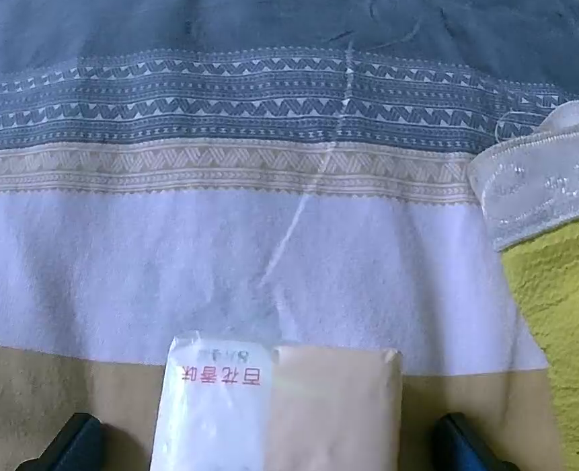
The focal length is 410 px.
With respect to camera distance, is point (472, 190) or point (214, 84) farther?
point (214, 84)

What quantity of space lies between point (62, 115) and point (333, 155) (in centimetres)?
10.6

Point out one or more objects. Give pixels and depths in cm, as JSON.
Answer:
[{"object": "striped bed", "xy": [195, 52], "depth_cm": 15.9}]

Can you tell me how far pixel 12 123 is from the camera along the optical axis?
14.4cm

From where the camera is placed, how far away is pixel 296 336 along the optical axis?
10.1 centimetres

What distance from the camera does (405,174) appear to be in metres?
0.127

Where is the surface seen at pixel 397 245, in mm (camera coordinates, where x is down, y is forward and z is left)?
(2, 115, -30)

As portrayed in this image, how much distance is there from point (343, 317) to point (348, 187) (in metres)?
0.041

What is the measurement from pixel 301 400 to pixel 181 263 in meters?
0.055

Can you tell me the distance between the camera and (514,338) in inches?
3.97

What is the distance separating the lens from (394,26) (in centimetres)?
17.0

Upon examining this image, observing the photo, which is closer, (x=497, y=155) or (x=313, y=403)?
(x=313, y=403)

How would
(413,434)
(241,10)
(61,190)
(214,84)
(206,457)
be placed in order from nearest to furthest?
(206,457)
(413,434)
(61,190)
(214,84)
(241,10)

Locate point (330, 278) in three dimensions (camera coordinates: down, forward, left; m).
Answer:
(0.011, 0.109, -0.011)

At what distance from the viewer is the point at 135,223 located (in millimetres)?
118

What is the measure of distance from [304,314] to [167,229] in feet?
0.153

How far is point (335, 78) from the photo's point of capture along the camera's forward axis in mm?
149

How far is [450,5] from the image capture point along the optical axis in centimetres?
18.5
